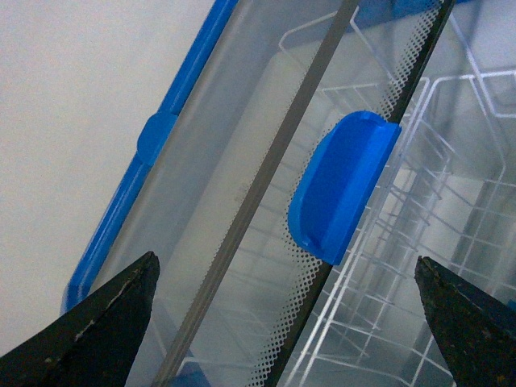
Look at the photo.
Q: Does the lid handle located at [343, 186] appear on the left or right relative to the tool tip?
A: I'm going with right.
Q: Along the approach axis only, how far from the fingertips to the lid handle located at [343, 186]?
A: 7.3 centimetres more.
